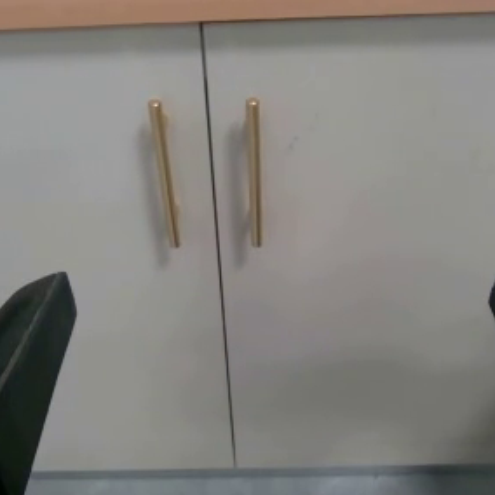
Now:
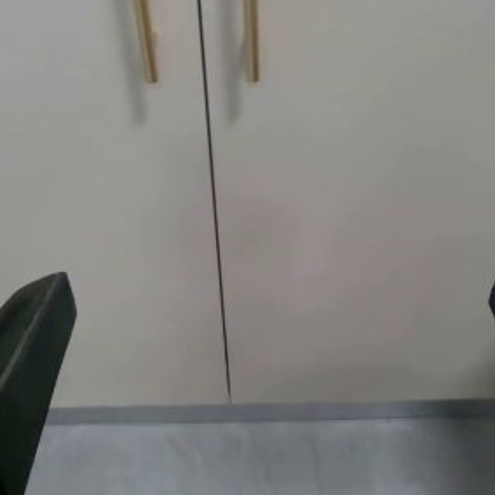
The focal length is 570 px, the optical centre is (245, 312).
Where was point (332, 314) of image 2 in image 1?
[323, 401]
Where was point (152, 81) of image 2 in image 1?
[175, 244]
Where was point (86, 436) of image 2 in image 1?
[107, 490]
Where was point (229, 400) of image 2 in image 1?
[234, 464]
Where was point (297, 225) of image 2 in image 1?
[293, 338]
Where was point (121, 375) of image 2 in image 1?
[141, 447]
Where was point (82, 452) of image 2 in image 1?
out of view
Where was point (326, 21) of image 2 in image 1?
[316, 200]
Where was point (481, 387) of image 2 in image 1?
[456, 455]
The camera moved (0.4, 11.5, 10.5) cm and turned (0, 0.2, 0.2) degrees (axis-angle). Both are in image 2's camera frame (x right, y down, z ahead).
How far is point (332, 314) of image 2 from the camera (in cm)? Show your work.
In image 1: (323, 401)
Lens distortion: small
Without the rotation = (323, 401) rotated by (0, -0.2, -0.2) degrees = (321, 401)
Shift in y = 401 - 314 = 87 px
Pixels from centre = 401 - 312 = 89 px
Depth = (focal length · move down - pixels from centre · move ahead) / shift = (570 · 11.5 - 89 · 10.5) / 87 = (6555 - 934.5) / 87 = 5620.5 / 87 = 64.6 cm
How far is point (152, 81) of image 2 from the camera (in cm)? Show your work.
In image 1: (175, 244)
Lens distortion: small
Without the rotation = (175, 244) rotated by (0, -0.2, -0.2) degrees = (173, 244)
Shift in y = 244 - 81 = 163 px
Pixels from centre = 244 - 312 = -68 px
Depth = (focal length · move down - pixels from centre · move ahead) / shift = (570 · 11.5 - (-68) · 10.5) / 163 = (6555 - (-714)) / 163 = 7269 / 163 = 44.6 cm
